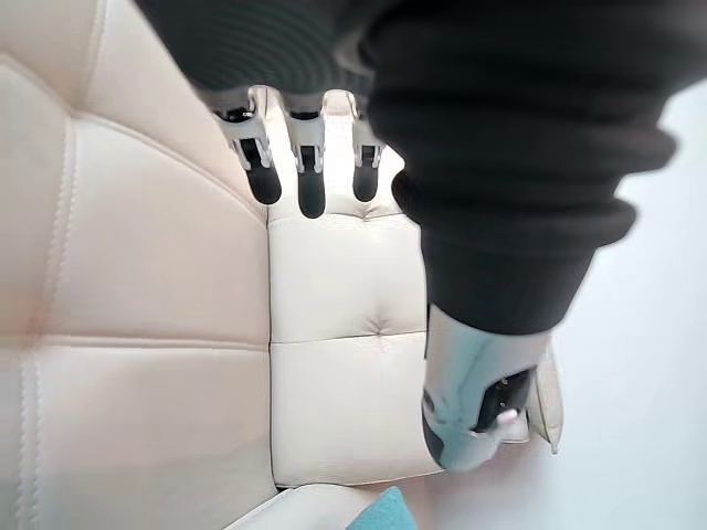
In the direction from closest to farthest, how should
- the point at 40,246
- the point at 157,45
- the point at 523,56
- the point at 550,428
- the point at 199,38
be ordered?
1. the point at 523,56
2. the point at 199,38
3. the point at 40,246
4. the point at 157,45
5. the point at 550,428

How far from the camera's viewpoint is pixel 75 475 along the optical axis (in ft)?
0.656

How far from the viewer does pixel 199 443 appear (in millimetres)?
309

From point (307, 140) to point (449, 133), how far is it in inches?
4.34

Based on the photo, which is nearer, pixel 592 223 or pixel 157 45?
pixel 592 223

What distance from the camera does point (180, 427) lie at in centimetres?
28.9

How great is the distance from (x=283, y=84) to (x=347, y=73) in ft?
0.065

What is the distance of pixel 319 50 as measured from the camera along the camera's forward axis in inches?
2.46

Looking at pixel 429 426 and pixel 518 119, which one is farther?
pixel 429 426

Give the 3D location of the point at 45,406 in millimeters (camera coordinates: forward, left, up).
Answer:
(192, 185, -77)

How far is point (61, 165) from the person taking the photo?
225 mm

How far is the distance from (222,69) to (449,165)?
5.8cm

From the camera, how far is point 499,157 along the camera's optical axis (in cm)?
4.9

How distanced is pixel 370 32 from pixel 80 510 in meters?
0.289

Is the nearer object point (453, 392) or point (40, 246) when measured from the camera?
point (453, 392)

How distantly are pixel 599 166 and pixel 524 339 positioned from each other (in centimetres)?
3.1

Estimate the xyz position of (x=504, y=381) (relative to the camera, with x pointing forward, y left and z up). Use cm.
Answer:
(6.6, -2.9, -2.1)

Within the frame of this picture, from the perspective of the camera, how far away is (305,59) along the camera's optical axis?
66mm

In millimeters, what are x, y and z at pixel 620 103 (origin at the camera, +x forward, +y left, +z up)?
(43, -33, 22)

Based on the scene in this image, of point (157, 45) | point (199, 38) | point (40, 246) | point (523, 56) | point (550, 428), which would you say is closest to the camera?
point (523, 56)

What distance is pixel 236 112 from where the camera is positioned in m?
0.105

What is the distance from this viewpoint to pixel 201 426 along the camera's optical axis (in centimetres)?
31.4
